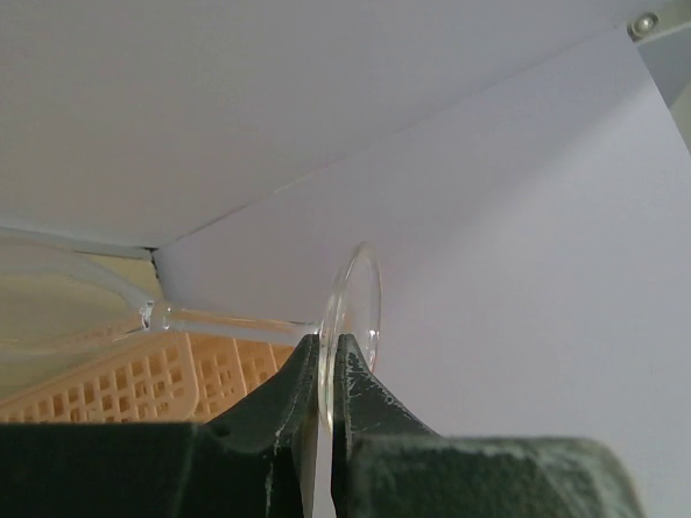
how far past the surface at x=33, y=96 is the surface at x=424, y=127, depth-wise around 35.7 centimetres
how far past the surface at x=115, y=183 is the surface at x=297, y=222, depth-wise around 21.5 centimetres
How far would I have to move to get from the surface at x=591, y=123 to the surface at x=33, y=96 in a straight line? around 75.1 centimetres
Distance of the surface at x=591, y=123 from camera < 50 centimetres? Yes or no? no
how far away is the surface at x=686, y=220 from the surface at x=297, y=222 around 63.7 centimetres
